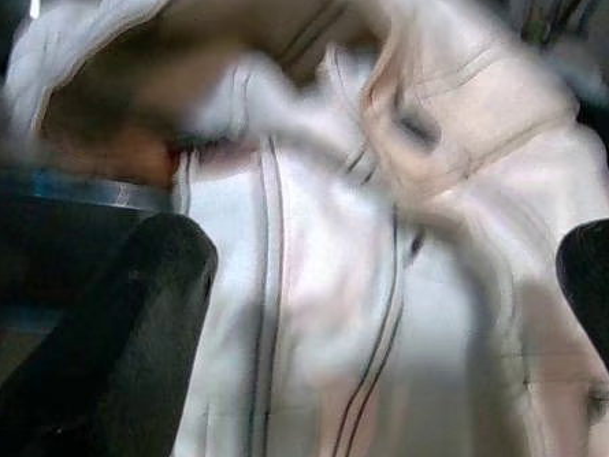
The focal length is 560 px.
| further back: the surface at (522, 203) or the surface at (200, 319) | the surface at (522, 203) |
| lens-to-hanging garment at (361, 341) distance | 14.2 centimeters |
| the surface at (383, 378) camera range | 14.0 centimeters |
| the surface at (175, 253) vs the surface at (309, 415) nearer camera | the surface at (175, 253) |
| camera depth of the surface at (593, 229) | 9.4 centimeters |
| the surface at (112, 420) distance from lens | 6.6 centimeters |
